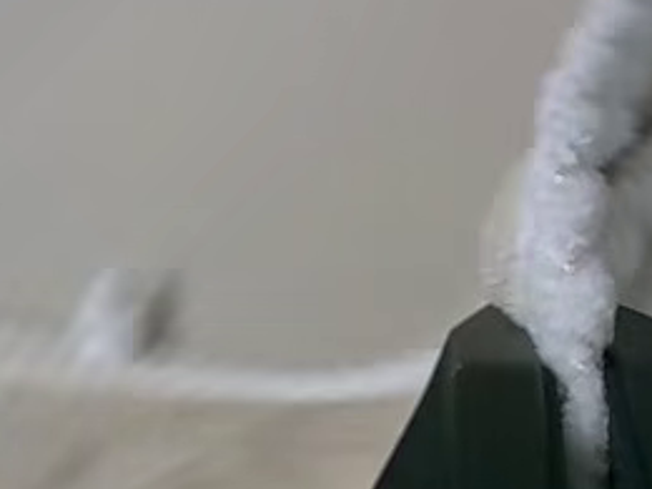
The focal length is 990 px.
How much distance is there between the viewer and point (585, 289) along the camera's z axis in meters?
0.08

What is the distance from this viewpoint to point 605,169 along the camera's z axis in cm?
9.5

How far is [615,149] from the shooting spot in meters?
0.10

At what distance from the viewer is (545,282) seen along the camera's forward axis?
0.09 metres

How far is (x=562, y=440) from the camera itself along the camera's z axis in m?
0.07
